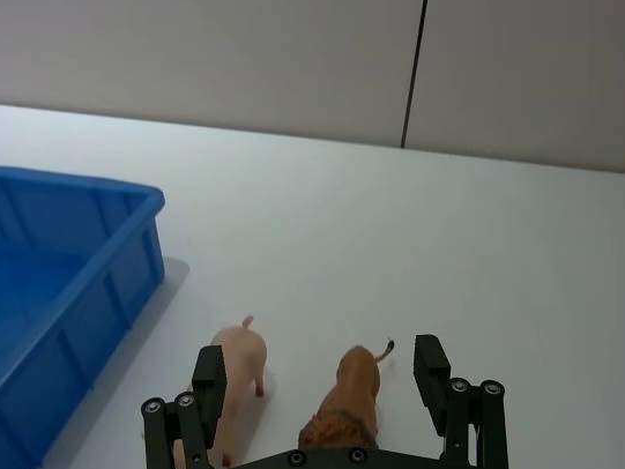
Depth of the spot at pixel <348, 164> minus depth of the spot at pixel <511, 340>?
18.4 cm
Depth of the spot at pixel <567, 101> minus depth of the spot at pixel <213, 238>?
8.8 cm
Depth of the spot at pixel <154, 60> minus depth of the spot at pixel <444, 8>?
8.1 cm
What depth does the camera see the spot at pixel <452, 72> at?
48.1 cm
